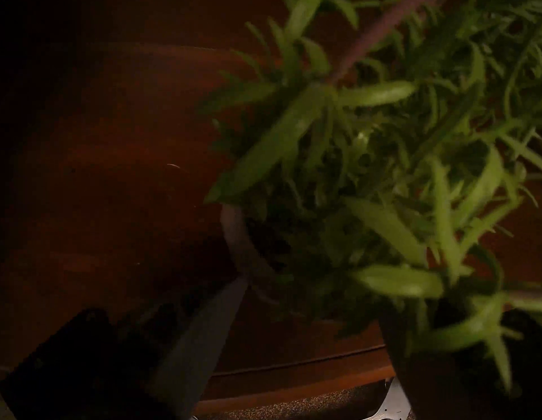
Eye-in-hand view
Operator: Depth of the spot at pixel (93,181) from the viewer? Give it in millimeters.
Robot: It's 175 mm away.
Operator: Depth of the spot at pixel (500,250) from the viewer? Give it in millimeters.
Robot: It's 213 mm away.
Operator: Depth of the spot at pixel (151,212) from the viewer? Give it in millimeters.
Robot: It's 172 mm away.
Operator: Depth of the spot at pixel (241,339) from the viewer? Give it in millimeters.
Robot: It's 147 mm away.
Operator: Depth of the spot at pixel (93,241) from the viewer? Give it in millimeters.
Robot: It's 157 mm away.
